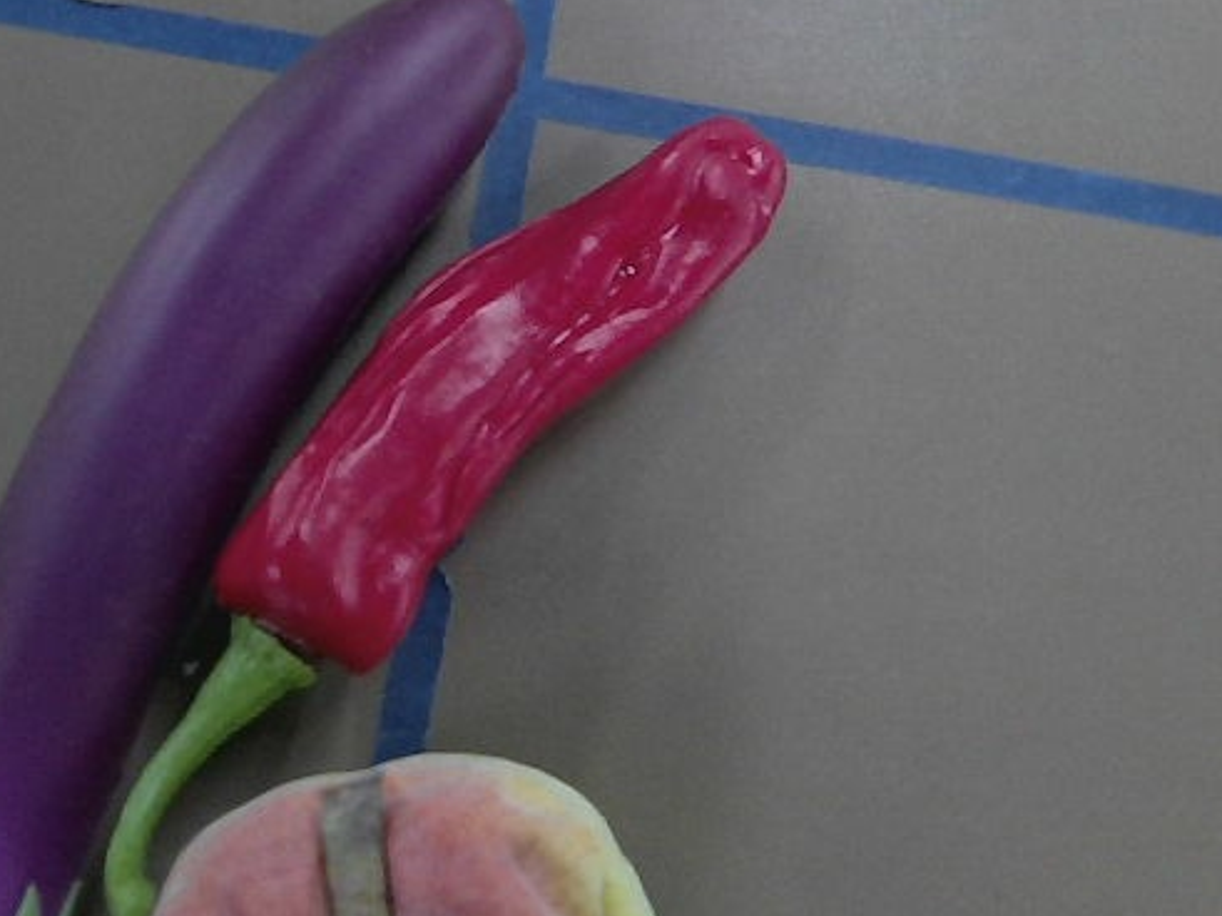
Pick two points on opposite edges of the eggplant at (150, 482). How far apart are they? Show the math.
Real span ≈ 3.8 cm
Opposite edges: (40, 423), (229, 524)
Span in pixels = √((229 − 40)² + (524 − 423)²) = 214 px
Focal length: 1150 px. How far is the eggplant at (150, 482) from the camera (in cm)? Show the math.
Distance from the camera = focal length × real span / span in pixels = 1150 × 3.8 / 214 = 20.4 cm
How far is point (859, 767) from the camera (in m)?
0.226
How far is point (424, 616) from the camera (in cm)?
22.9
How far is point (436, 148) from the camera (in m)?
0.219
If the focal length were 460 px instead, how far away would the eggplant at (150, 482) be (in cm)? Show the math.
Distance from the camera = focal length × real span / span in pixels = 460 × 3.8 / 214 = 8.2 cm
